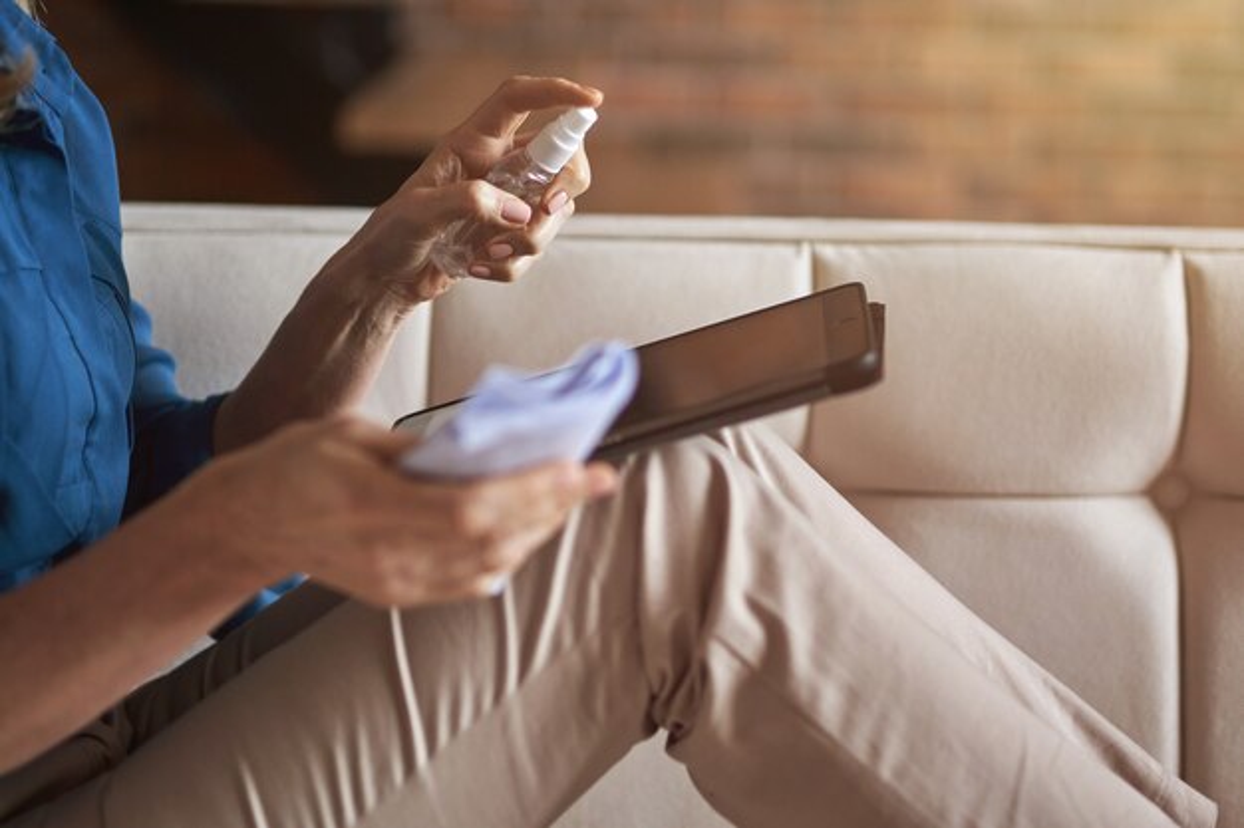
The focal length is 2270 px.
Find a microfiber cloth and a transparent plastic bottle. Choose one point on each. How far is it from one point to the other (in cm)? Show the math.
Microfiber cloth: pixel (531, 415), depth ≈ 89.2 cm
Transparent plastic bottle: pixel (515, 181), depth ≈ 124.8 cm
Difference in the image plane ≈ 13.1 cm
Depth difference = 124.8 - 89.2 = 35.6 cm
Straight-line distance = sqrt(difference in the image plane^2 + depth difference^2) = sqrt(13.1^2 + 35.6^2) = 37.9 cm
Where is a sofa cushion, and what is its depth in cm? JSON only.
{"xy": [1012, 372], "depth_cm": 137.3}
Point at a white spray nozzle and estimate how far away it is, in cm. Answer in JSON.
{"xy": [561, 138], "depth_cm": 119.5}
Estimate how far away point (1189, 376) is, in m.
1.38
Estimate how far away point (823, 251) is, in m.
1.42
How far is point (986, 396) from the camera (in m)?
1.38
